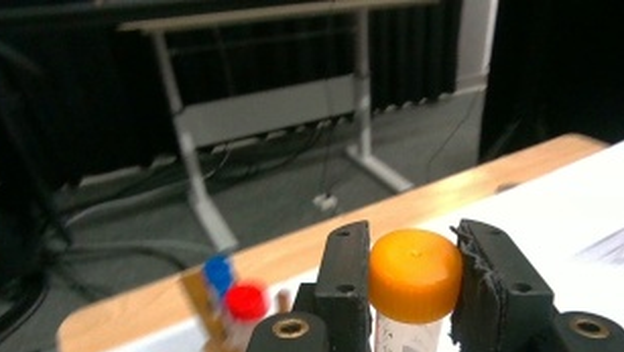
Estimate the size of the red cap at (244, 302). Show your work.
True size ≈ 2.0 cm
Edge pixels: (224, 302), (267, 302)
Size in the image = 267 - 224 = 43 px
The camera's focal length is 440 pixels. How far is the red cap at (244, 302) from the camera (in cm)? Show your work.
Distance from the camera = focal length × true size / size in the image = 440 × 2.0 / 43 = 20.5 cm
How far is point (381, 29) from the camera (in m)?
2.186
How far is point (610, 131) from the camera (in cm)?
128.2
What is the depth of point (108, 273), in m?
1.387
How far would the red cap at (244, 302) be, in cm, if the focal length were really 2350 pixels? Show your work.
Distance from the camera = focal length × true size / size in the image = 2350 × 2.0 / 43 = 109.3 cm
